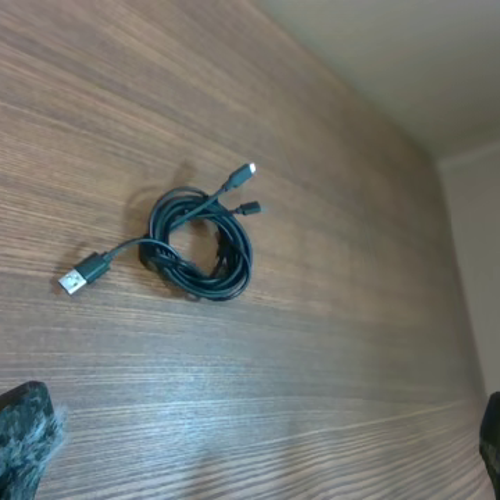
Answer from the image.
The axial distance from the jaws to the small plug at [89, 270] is 0.18 m.
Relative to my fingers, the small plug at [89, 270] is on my left.
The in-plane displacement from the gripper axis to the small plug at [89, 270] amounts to 0.12 m left and 0.06 m down.
